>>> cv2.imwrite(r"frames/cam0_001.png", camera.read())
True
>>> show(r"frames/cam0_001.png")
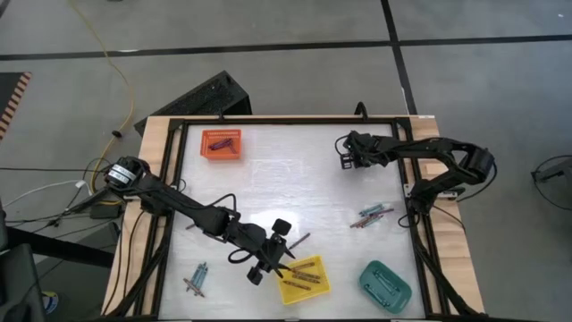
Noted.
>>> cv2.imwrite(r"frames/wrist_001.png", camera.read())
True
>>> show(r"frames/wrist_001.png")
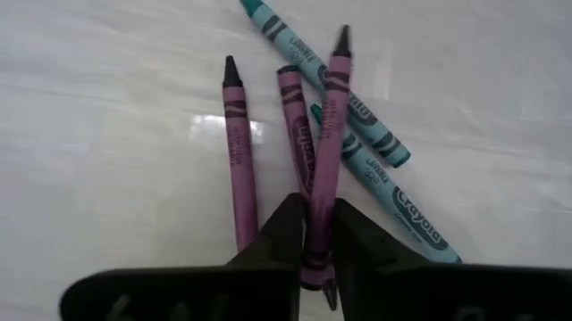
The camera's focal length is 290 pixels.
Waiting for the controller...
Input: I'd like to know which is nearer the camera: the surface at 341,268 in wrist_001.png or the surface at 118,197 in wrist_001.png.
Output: the surface at 341,268 in wrist_001.png
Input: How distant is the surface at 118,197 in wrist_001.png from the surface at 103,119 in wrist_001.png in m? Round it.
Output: 0.03 meters
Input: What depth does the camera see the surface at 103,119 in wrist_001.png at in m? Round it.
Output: 0.11 meters
